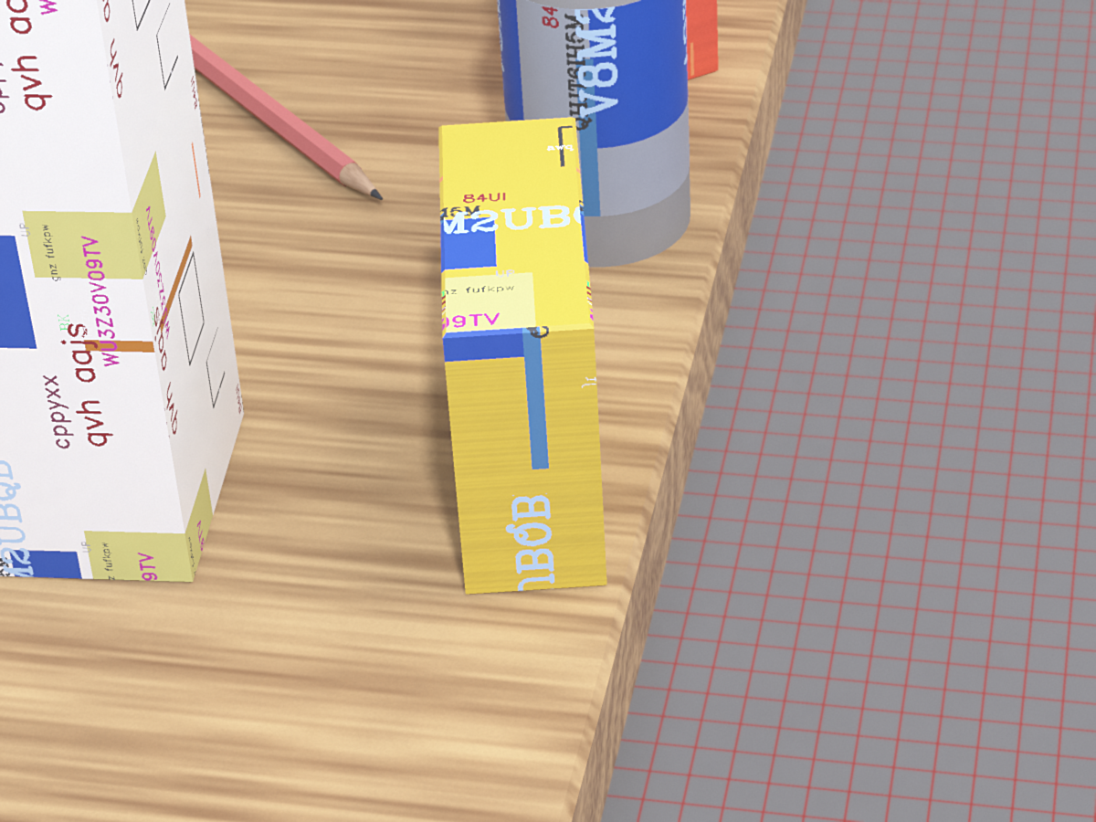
Operator: dist the box located at (521, 356) to point (514, 307) (mm)? Reply in plain English.
Robot: The real-world distance between the box located at (521, 356) and point (514, 307) is approximately 10mm.
Operator: Report the point-to-point distance between point (848, 155) and the pencil located at (280, 120). Measure in mm. Reply in plain English.
Robot: The straight-line distance between point (848, 155) and the pencil located at (280, 120) is 1268mm.
Operator: Point (96, 383) is how far from point (744, 558) (mm)? Reply in plain English.
Robot: The 3D distance between point (744, 558) and point (96, 383) comes to 1094mm.
Operator: Between point (854, 510) and the box located at (521, 356), which is nearer the lens? Reply in plain English.
Robot: Comparing the box located at (521, 356) and point (854, 510), the smaller distance from the camera belongs to the box located at (521, 356).
